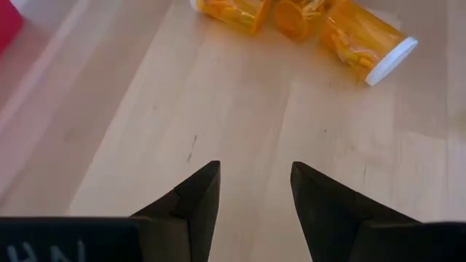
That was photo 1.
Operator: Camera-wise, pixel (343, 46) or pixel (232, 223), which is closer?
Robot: Pixel (232, 223).
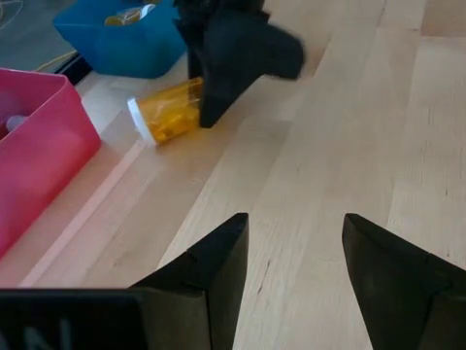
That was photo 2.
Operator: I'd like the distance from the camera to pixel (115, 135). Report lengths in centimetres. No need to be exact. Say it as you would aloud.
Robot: Thirty-three centimetres.
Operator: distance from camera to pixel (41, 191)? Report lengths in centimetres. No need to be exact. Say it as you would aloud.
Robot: Twenty-eight centimetres.
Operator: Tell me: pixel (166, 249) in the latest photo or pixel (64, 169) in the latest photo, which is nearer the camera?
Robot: Pixel (166, 249) in the latest photo.
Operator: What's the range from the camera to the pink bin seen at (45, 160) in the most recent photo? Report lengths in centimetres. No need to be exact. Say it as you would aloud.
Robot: Twenty-eight centimetres.
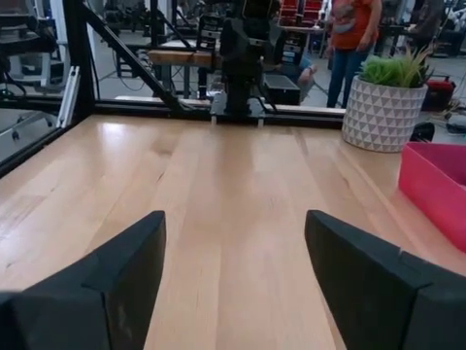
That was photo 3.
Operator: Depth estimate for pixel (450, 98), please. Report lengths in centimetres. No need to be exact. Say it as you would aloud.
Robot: Three hundred forty-nine centimetres.
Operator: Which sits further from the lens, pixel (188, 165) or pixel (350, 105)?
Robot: Pixel (350, 105).
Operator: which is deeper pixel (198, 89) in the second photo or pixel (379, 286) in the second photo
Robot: Pixel (198, 89) in the second photo.
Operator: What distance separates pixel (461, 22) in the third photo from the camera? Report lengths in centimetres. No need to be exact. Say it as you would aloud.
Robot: Four hundred twenty-three centimetres.
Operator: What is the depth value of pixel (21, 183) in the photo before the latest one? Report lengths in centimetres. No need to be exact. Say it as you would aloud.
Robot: Twenty-six centimetres.
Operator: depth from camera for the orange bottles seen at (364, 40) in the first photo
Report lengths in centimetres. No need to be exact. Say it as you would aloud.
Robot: Twenty centimetres.
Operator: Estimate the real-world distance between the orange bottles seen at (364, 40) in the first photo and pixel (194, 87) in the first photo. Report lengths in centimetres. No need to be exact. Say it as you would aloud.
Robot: Fifteen centimetres.
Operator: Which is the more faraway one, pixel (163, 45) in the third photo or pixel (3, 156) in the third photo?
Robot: Pixel (163, 45) in the third photo.
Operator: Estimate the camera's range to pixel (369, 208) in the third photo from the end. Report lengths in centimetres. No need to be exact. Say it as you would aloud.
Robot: Six centimetres.
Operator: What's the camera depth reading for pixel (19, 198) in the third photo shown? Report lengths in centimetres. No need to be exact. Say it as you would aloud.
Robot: Thirty-eight centimetres.
